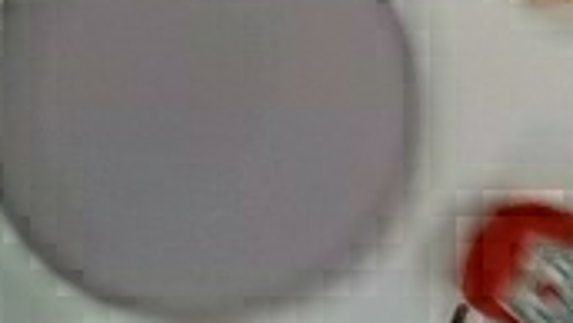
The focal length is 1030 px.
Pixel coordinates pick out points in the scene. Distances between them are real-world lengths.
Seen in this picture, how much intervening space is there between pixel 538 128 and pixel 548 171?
0.082ft

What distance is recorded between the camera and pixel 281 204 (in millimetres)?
578

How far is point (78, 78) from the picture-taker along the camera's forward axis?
580 millimetres

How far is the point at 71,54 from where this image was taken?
581 mm

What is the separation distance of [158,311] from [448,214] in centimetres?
16.8

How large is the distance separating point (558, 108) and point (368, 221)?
124mm

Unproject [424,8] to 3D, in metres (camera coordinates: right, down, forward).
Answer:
(0.077, -0.086, 0.571)

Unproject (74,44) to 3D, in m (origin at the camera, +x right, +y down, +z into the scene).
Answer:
(-0.113, -0.063, 0.581)

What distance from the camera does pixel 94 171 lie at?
58.3 cm

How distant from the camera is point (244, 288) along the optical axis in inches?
22.72

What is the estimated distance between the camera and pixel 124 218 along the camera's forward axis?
0.583m

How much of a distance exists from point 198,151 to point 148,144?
0.027 meters

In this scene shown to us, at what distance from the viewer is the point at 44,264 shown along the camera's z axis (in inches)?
23.03

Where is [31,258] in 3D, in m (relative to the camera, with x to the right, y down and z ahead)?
(-0.137, 0.053, 0.586)

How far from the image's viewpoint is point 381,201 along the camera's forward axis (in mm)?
570

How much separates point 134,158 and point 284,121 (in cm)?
8.4

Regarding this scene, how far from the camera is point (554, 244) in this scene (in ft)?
1.751

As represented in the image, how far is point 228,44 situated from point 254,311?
0.148 m
